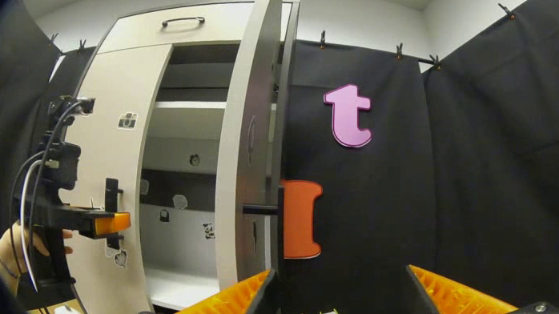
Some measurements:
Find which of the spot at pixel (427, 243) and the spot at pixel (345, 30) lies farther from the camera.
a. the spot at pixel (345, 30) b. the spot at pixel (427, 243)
a
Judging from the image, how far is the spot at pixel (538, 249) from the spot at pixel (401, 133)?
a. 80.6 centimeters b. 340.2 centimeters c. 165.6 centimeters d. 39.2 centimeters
a
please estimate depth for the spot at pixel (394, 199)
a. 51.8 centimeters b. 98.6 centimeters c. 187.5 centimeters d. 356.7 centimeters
b
